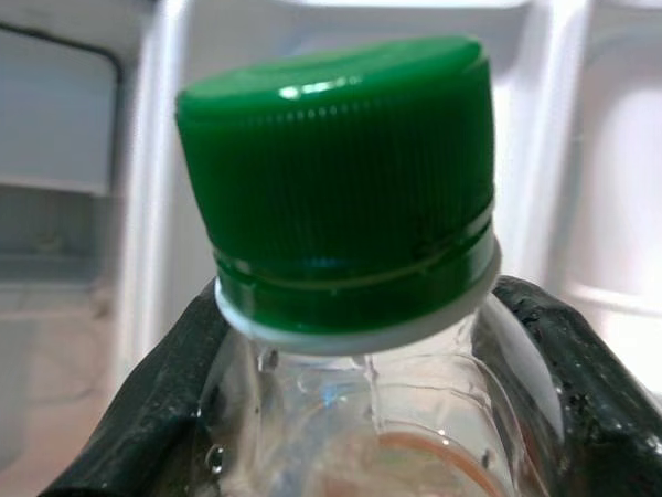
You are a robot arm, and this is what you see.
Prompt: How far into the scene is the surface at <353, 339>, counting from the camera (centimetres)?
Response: Roughly 6.1 centimetres from the viewpoint.

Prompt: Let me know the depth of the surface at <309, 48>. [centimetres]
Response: The surface at <309, 48> sits about 20.5 centimetres away.

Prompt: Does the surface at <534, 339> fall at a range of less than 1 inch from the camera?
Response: no

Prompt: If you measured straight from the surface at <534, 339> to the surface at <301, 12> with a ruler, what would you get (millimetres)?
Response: It's about 181 millimetres.

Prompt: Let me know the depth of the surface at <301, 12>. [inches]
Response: The surface at <301, 12> sits about 7.8 inches away.

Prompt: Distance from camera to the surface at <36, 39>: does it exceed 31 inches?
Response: no

